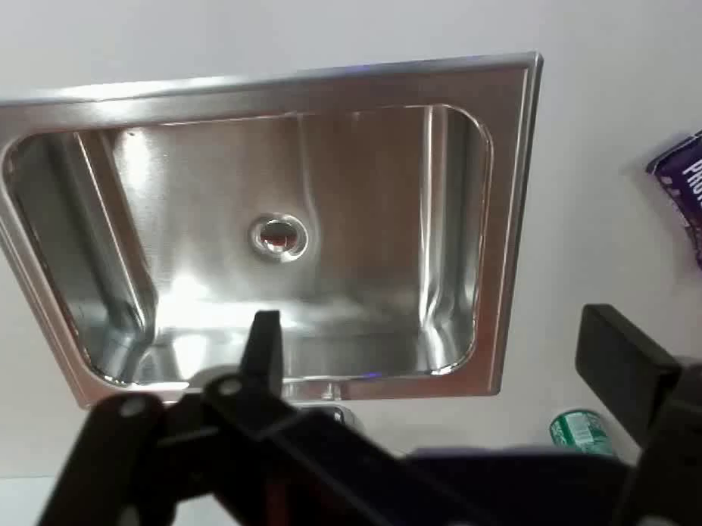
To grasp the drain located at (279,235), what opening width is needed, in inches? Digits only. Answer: 2.6
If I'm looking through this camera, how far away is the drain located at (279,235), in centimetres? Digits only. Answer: 63.6
